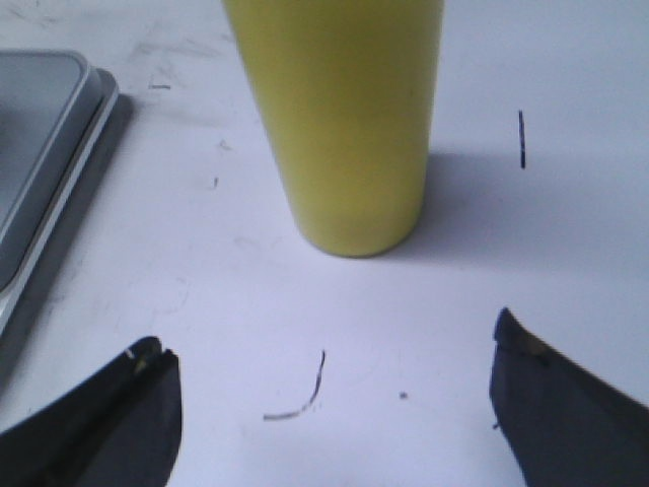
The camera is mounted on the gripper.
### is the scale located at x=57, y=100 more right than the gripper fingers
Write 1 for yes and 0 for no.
0

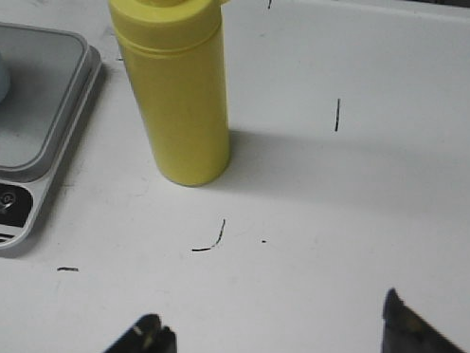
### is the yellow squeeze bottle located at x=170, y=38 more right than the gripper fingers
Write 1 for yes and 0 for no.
0

